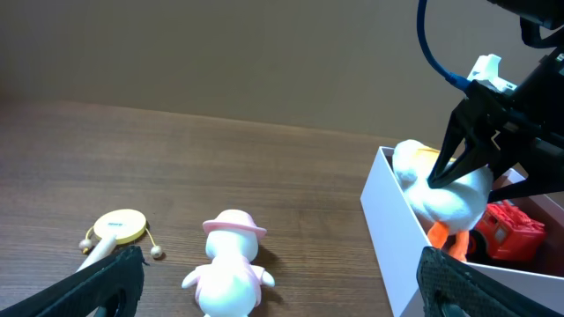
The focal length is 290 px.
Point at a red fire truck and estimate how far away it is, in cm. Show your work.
Pixel: (508, 234)
Opposite edges: (503, 259), (512, 205)
Span in pixels = sqrt((512 - 503)**2 + (259 - 205)**2) = 55 px
Real span ~ 6.4 cm
Depth = focal length * real span / span in pixels = 290 * 6.4 / 55 = 33.7 cm
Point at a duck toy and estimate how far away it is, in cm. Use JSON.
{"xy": [230, 280], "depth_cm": 23.2}
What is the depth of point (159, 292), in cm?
25.8
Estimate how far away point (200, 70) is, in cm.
55.9
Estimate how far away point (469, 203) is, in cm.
26.1
